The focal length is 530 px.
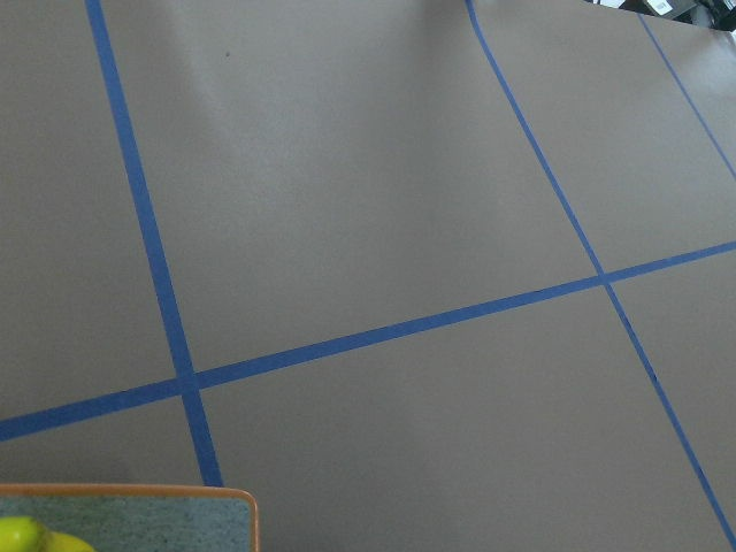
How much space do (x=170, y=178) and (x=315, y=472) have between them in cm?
22.0

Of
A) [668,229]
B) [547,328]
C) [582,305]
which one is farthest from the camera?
[668,229]

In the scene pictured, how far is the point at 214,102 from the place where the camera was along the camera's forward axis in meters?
0.416

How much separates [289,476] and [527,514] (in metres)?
0.184

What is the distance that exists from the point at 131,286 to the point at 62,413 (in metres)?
0.082

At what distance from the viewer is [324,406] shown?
0.352 m

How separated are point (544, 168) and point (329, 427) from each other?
390mm

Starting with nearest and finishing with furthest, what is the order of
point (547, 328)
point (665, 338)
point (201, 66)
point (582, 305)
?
1. point (201, 66)
2. point (547, 328)
3. point (582, 305)
4. point (665, 338)

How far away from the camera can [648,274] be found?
593mm

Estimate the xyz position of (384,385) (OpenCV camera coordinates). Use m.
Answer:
(0.012, 0.077, 0.380)

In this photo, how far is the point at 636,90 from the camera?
2.571 ft

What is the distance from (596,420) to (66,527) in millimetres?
404

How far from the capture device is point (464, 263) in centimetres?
46.7

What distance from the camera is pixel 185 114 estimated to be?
39.9 cm

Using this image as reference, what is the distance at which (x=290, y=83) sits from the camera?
1.517 feet

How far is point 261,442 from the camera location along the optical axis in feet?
1.063

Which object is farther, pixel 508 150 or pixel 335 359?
pixel 508 150

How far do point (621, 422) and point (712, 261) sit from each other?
0.324 m

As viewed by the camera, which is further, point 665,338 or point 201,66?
point 665,338

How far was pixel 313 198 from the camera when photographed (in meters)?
0.421

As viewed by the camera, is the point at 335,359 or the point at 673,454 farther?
the point at 673,454

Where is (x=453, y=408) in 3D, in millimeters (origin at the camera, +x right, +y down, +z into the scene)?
(64, 97, 398)

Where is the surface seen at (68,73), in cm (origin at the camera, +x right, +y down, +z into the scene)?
(-20.8, -14.2, 36.9)
